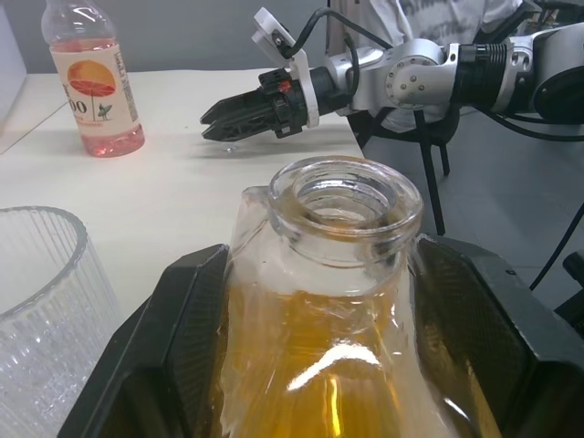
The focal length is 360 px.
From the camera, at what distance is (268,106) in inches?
13.69

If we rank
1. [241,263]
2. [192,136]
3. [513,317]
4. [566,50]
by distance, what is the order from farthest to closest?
1. [192,136]
2. [566,50]
3. [241,263]
4. [513,317]

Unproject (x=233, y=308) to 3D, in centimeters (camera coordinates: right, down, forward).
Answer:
(-1.4, 2.0, 8.3)

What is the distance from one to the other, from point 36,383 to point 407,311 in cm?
11.8

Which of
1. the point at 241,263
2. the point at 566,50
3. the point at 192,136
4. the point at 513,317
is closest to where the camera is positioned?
the point at 513,317

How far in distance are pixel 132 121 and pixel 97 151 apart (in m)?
0.046

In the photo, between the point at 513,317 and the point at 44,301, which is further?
the point at 44,301

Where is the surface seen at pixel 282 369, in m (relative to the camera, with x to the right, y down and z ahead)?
(-0.002, 0.029, 0.072)

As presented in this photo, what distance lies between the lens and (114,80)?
13.43 inches

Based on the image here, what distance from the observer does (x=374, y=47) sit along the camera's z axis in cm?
35.6

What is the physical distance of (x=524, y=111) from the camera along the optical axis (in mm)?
330

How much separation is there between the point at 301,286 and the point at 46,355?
3.56 inches

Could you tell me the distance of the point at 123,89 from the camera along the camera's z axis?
353 millimetres

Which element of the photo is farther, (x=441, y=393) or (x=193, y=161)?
(x=193, y=161)

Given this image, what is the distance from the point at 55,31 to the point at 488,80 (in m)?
0.384

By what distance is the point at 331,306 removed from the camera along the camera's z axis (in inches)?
3.15

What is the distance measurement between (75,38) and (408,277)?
363 millimetres

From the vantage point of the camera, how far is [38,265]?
14.4cm

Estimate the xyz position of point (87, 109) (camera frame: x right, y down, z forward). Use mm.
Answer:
(-197, -108, 342)

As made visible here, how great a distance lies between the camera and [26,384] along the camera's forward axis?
0.113 meters

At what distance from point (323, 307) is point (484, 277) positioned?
0.033 meters

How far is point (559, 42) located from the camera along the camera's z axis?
0.292m

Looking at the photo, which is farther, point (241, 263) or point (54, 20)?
point (54, 20)
